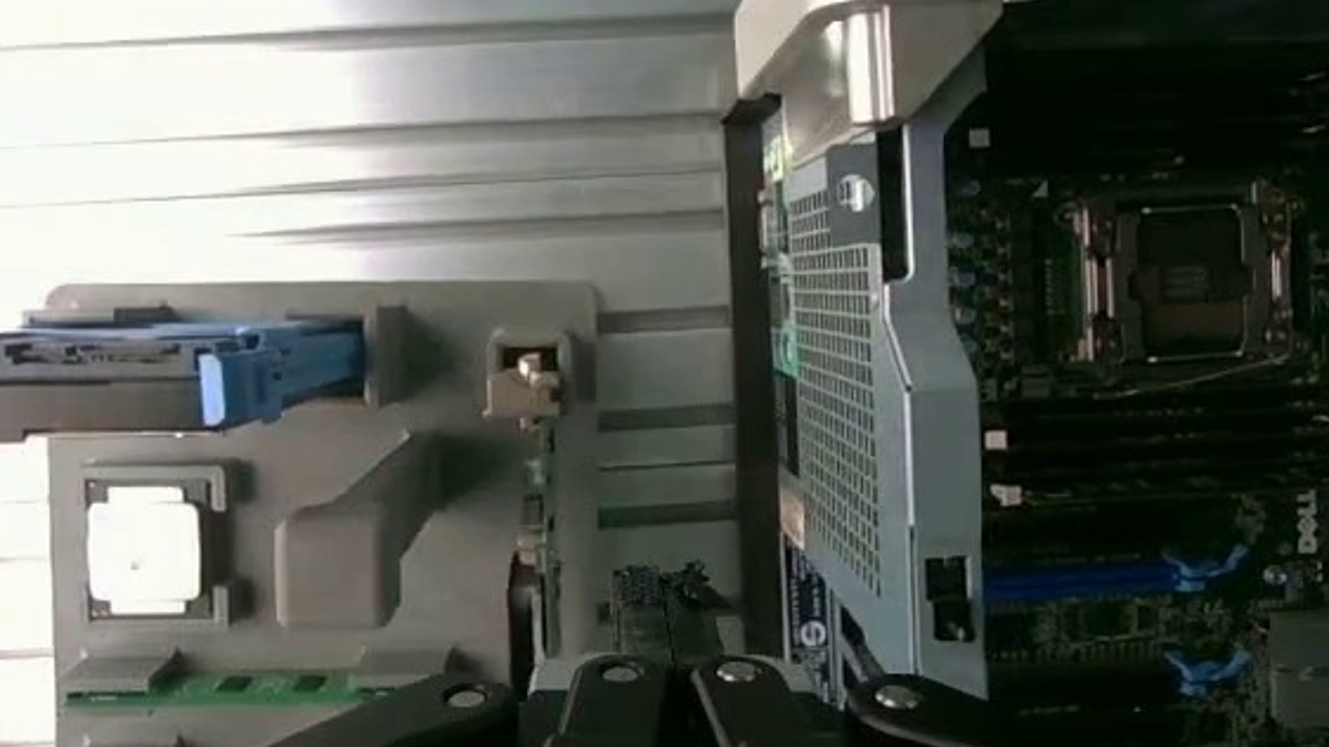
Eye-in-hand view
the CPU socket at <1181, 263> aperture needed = 8.4 cm
